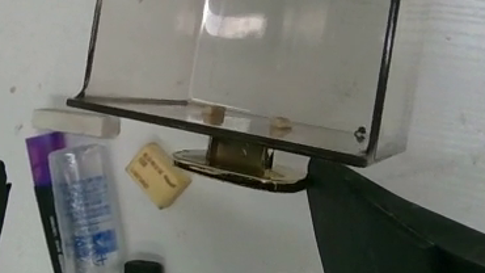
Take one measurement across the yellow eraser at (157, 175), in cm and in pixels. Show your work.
Physical span ≈ 3.3 cm
Opposite edges: (137, 155), (178, 196)
Apparent span = √((178 - 137)² + (196 - 155)²) = 58 px
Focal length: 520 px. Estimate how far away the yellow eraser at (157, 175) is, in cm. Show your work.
Depth = focal length · physical span / apparent span = 520 · 3.3 / 58 = 29.6 cm
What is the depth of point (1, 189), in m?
0.145
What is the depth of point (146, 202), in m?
0.311
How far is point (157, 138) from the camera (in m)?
0.305
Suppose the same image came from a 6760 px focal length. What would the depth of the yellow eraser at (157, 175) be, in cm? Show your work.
Depth = focal length · physical span / apparent span = 6760 · 3.3 / 58 = 384.6 cm
